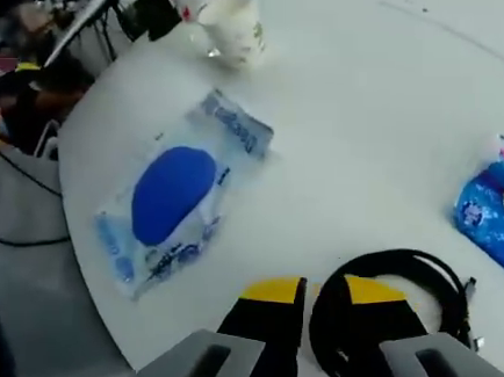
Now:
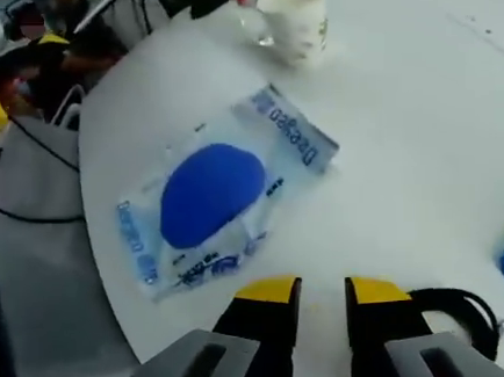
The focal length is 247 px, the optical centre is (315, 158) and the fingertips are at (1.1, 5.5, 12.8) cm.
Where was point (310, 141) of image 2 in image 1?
[249, 130]
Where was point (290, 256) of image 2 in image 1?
[246, 238]
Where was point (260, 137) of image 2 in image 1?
[210, 135]
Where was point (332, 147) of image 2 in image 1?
[268, 132]
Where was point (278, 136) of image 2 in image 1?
[224, 131]
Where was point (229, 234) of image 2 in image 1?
[189, 225]
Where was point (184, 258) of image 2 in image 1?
[154, 253]
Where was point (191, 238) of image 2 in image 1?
[158, 234]
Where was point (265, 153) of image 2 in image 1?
[214, 149]
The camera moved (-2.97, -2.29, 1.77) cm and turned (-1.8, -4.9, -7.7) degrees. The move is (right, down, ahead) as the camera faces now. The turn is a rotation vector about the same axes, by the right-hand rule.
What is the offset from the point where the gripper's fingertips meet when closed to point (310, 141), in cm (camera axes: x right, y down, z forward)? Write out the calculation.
Same point in image 1: (249, 130)
Lens distortion: small
Corrected for the turn = (249, 130) rotated by (1.8, 4.9, 7.7) degrees = (276, 116)
Parallax in x = 276 - 310 = -34 px
Pixels from centre = 276 - 315 = -39 px
Depth = (focal length * move right - pixels from centre * move ahead) / parallax = (247 * (-2.97) - (-39) * 1.77) / (-34) = (-733.59 - (-69.03)) / (-34) = -664.56 / (-34) = 19.5 cm
Right of the camera = (x - centre x) * depth / focal length = (310 - 315) * 19.5 / 247 = -0.4 cm
Down from the camera = (y - centre y) * depth / focal length = (141 - 158) * 19.5 / 247 = -1.3 cm
Offset = (right, down, depth) - fingertips = (-0.4, -1.3, 19.5) - (1.1, 5.5, 12.8) = (-1.5, -6.8, 6.7) cm
Between the fingers? no
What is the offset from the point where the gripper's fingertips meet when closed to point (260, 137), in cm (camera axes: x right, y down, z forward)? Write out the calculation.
Same point in image 1: (210, 135)
Lens distortion: too large to triangulate
Estimated depth ≈ 20.9 cm
Right of the camera = (x - centre x) * depth / focal length = (260 - 315) * 20.9 / 247 = -4.7 cm
Down from the camera = (y - centre y) * depth / focal length = (137 - 158) * 20.9 / 247 = -1.8 cm
Offset = (right, down, depth) - fingertips = (-4.7, -1.8, 20.9) - (1.1, 5.5, 12.8) = (-5.8, -7.3, 8.1) cm
Between the fingers? no
